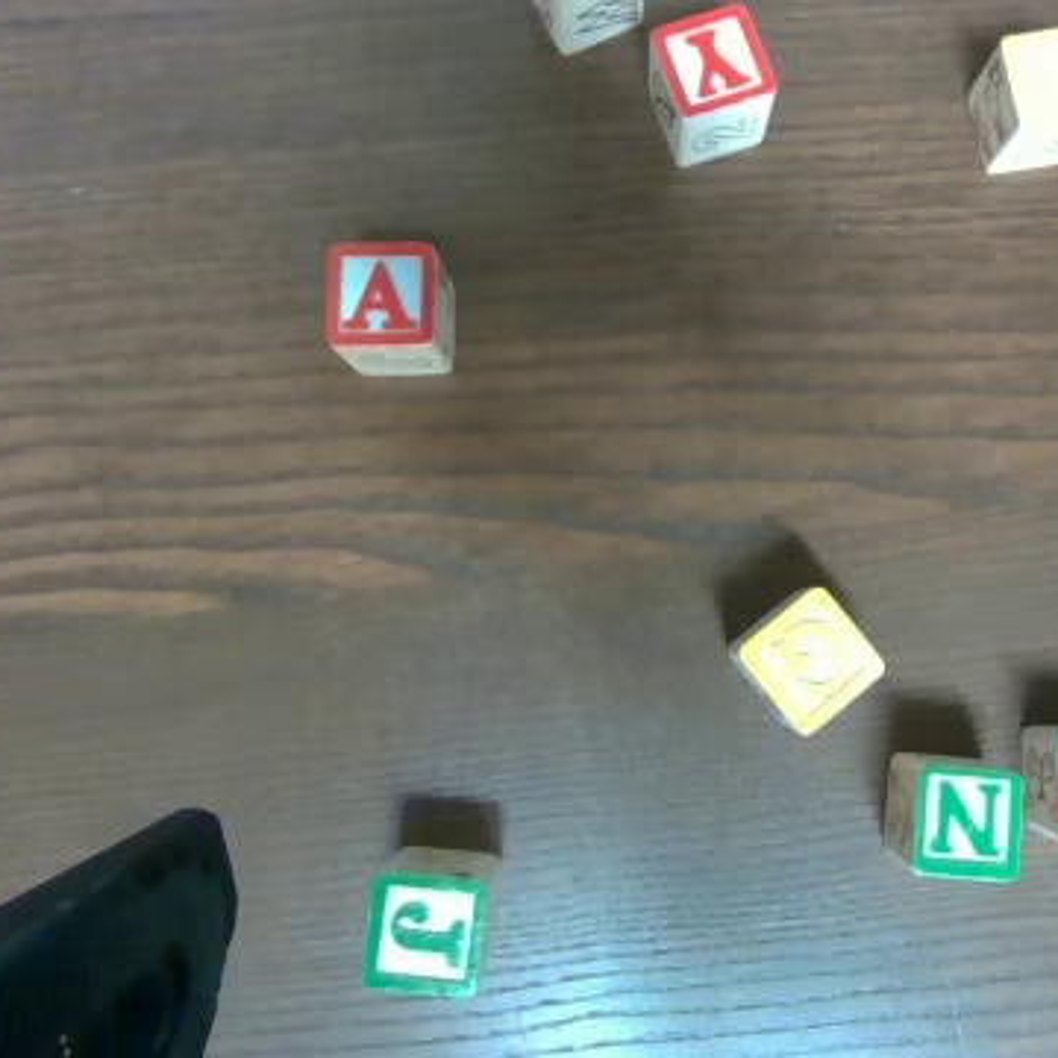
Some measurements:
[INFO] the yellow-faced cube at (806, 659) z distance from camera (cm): 26
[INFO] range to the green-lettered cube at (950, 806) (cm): 26
